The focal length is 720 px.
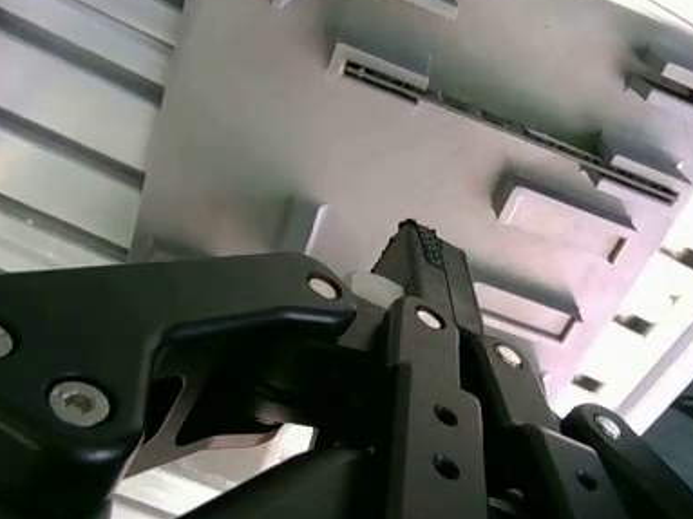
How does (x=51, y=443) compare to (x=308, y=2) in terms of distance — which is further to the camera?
(x=308, y=2)

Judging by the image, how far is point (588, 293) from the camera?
0.320 meters

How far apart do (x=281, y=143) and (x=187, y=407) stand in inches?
8.21

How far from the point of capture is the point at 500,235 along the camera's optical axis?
31.0 centimetres

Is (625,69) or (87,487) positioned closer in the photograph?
(87,487)

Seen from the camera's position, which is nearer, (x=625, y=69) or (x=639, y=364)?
(x=625, y=69)

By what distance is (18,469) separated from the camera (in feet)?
0.232

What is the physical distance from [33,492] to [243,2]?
0.777ft

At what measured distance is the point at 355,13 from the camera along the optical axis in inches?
10.81

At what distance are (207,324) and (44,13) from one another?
24.2cm

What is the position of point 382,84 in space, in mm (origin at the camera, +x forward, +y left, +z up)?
(262, -13, 62)

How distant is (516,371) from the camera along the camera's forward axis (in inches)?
4.88

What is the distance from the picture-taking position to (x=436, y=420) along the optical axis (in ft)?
0.304

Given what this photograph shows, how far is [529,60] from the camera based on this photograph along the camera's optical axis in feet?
0.908

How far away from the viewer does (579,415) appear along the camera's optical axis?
121mm

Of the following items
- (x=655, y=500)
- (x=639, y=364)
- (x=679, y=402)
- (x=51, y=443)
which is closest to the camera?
(x=51, y=443)

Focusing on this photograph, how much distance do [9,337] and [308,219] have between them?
0.763 feet

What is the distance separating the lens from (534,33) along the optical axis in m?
0.272

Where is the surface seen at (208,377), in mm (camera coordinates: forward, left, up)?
(103, 20, -17)

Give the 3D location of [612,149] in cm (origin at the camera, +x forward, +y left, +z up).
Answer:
(27.1, -10.1, 4.1)

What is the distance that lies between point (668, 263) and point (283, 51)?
190mm

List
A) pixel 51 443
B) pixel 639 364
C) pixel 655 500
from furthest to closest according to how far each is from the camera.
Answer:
pixel 639 364
pixel 655 500
pixel 51 443

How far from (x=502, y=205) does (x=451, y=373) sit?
0.195m
